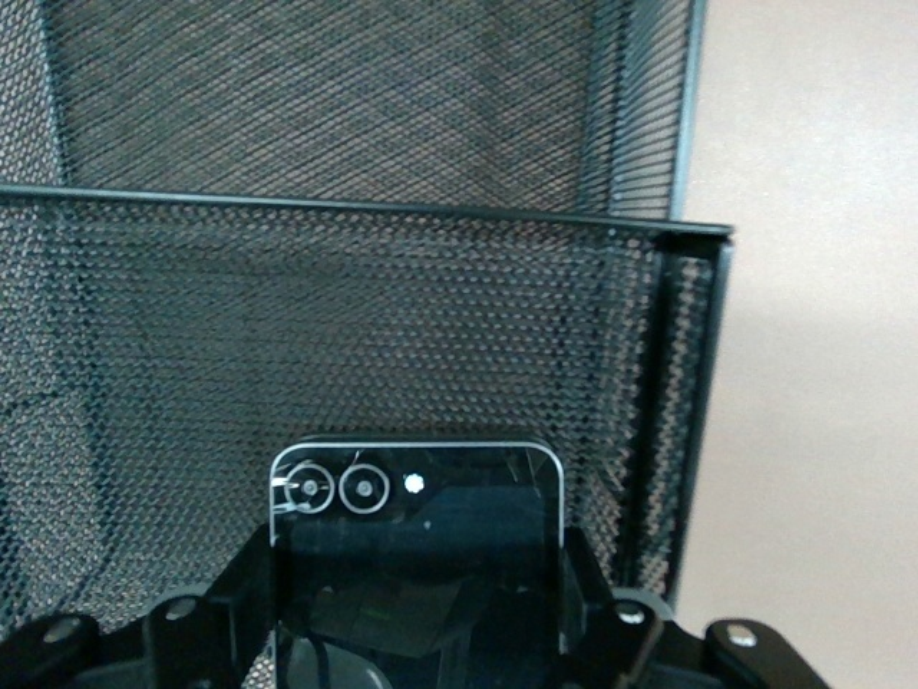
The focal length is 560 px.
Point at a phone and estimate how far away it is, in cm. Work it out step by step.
Position in the image: (416, 549)
Edge pixels: (273, 563), (560, 563)
Size in the image = 560 - 273 = 287 px
Real size ≈ 7.2 cm
Distance = focal length * real size / size in the image = 560 * 7.2 / 287 = 14.0 cm
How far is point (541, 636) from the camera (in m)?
0.140
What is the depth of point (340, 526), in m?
0.137
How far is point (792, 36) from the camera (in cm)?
24.4
